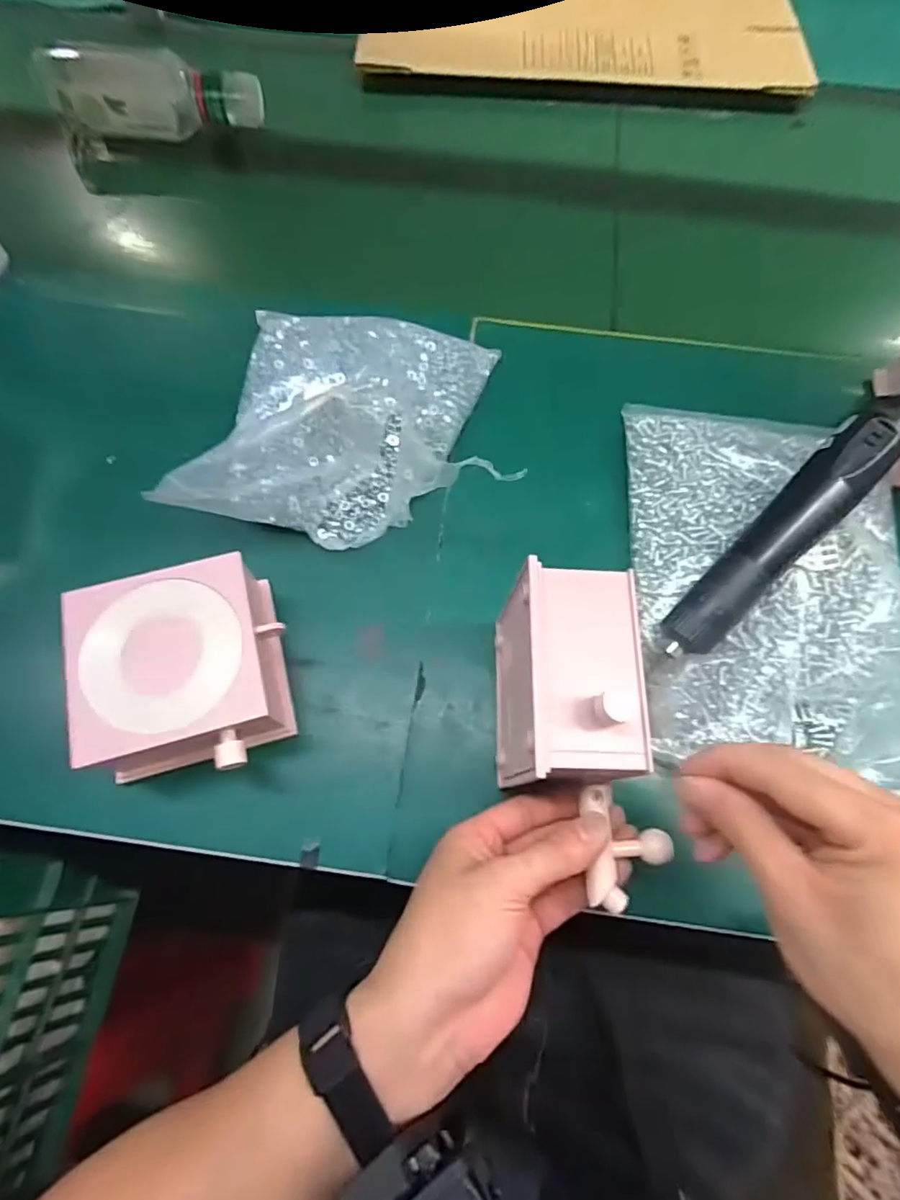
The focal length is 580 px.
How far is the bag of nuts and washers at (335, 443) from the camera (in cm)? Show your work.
Opposite edges: (160, 479), (522, 477)
Actual size ≈ 26.0 cm
Size in the image = √((522 − 160)² + (479 − 477)²) = 362 px
Distance = focal length × actual size ÷ size in the image = 580 × 26.0 ÷ 362 = 41.7 cm
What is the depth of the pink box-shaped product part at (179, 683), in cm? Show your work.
Opposite edges: (65, 687), (285, 656)
Actual size ≈ 13.3 cm
Size in the image = √((285 − 65)² + (687 − 656)²) = 222 px
Distance = focal length × actual size ÷ size in the image = 580 × 13.3 ÷ 222 = 34.7 cm
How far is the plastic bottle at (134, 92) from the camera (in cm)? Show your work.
Opposite edges: (44, 88), (264, 101)
Actual size ≈ 21.8 cm
Size in the image = √((264 − 44)² + (101 − 88)²) = 220 px
Distance = focal length × actual size ÷ size in the image = 580 × 21.8 ÷ 220 = 57.5 cm
